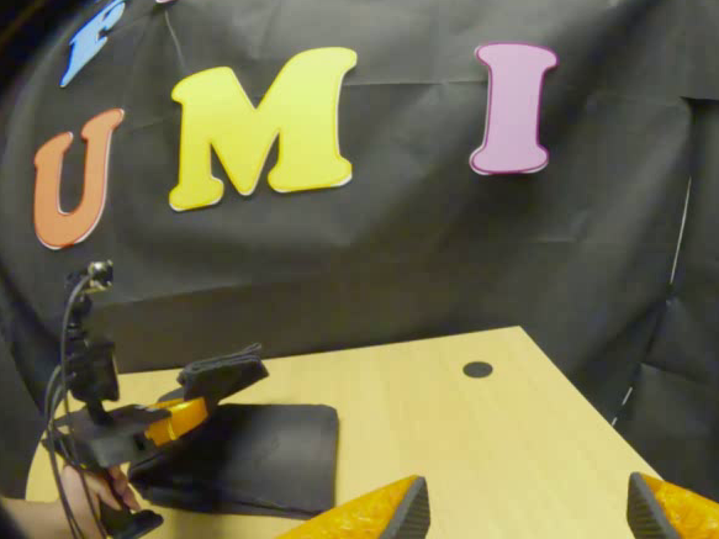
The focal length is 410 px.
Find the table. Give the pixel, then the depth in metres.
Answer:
[490,484], 0.408 metres

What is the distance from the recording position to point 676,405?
2.262ft

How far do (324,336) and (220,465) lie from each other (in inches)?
15.01

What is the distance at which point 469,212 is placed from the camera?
72.6cm

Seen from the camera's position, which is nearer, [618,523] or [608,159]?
[618,523]

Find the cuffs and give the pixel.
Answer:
(225,370)

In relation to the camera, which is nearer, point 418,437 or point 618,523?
point 618,523

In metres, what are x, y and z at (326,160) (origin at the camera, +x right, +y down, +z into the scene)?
(-0.075, -0.221, 0.708)

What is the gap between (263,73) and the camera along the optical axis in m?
0.67

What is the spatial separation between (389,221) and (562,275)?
38.6 cm

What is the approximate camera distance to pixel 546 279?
752mm

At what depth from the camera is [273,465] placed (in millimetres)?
492

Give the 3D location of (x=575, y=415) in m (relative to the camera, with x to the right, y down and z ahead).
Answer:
(0.317, 0.255, 0.495)

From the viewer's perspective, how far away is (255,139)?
2.290 feet

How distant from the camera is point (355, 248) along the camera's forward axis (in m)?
0.75

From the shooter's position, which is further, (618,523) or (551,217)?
(551,217)

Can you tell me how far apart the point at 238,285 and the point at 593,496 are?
72.3cm

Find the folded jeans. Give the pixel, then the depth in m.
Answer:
(255, 460), 0.504 m

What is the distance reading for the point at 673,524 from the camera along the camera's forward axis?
0.204ft

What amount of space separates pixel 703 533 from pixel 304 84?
2.654ft
